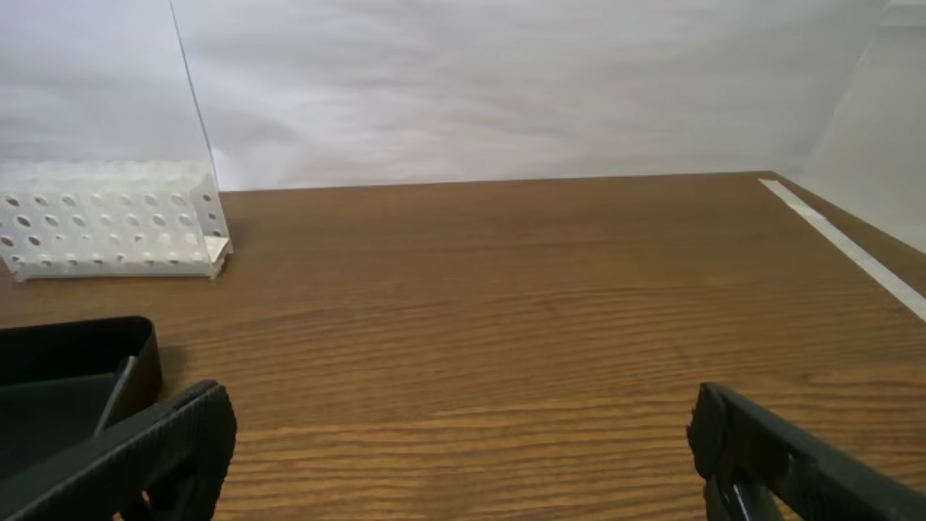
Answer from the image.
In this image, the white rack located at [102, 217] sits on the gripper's left.
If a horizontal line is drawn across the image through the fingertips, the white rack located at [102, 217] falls above it.
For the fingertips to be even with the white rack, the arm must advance 27.2 cm.
